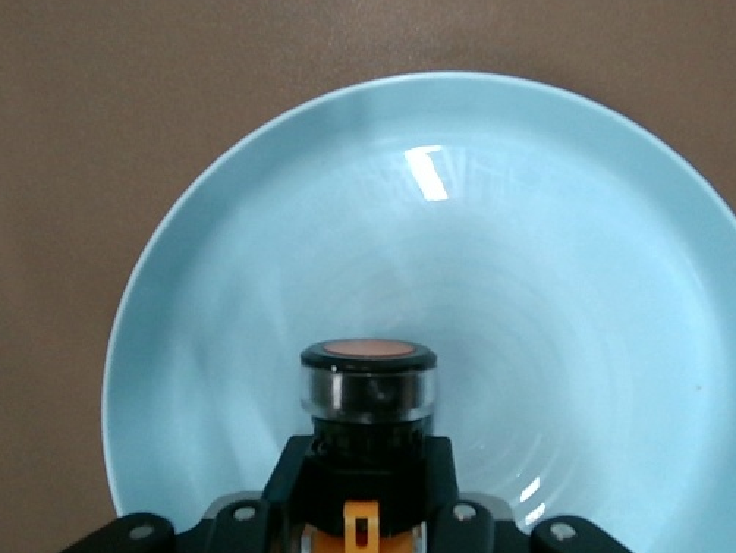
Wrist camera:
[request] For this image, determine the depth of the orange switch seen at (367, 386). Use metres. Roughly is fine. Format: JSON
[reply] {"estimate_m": 0.13}
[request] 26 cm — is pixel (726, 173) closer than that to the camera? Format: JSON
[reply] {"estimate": true}
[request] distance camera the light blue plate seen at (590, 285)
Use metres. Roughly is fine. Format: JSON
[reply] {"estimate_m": 0.16}
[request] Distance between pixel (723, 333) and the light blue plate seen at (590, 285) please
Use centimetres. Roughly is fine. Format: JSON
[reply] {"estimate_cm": 4}
